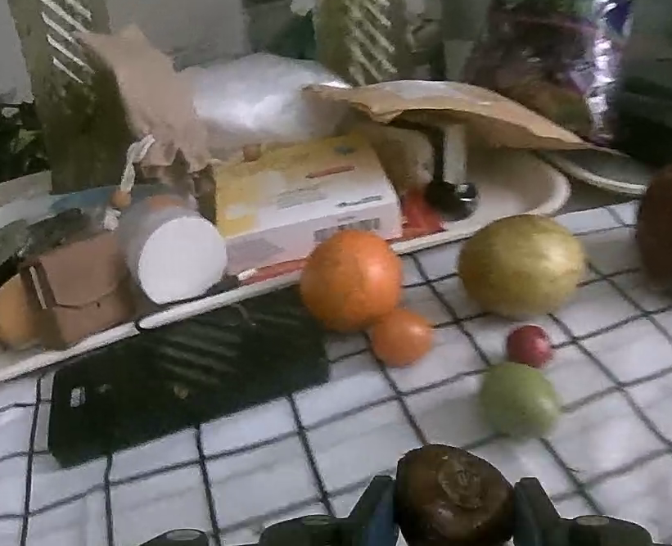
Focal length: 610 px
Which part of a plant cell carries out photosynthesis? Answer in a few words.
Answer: The chloroplast
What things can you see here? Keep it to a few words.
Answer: Assorted fruits, dark case, tray, boxes, checked cloth
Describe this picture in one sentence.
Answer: A gripper is at a dark brown round fruit on a white cloth with black grid lines, with other colourful fruits, a dark flat object and a cluttered tray beyond it.
The point at (143, 178) vs the point at (223, 50): is the first one nearer the camera? Answer yes or no.
Answer: Yes
Which sits further from the lens, the dark brown fruit at (456, 518) or the point at (612, 455)? Answer in a sentence.
Answer: My answer is the point at (612, 455).
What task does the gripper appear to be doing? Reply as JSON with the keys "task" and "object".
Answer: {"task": "gripping or picking up an object", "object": "dark brown round fruit"}
